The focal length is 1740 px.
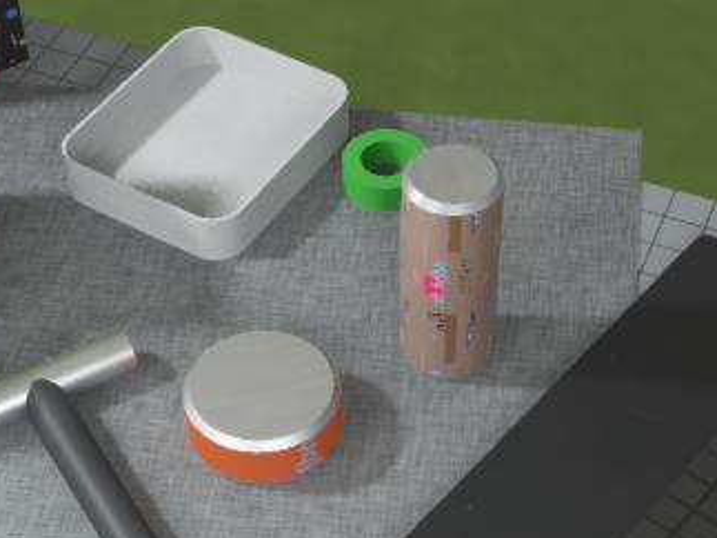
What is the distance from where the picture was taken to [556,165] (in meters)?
1.094

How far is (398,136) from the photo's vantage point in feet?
3.563

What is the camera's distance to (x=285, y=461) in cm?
90.9

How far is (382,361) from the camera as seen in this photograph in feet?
3.225

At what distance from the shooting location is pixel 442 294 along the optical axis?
0.920 meters

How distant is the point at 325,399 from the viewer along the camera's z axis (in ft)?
3.015

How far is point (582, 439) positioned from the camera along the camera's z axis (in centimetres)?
92.7
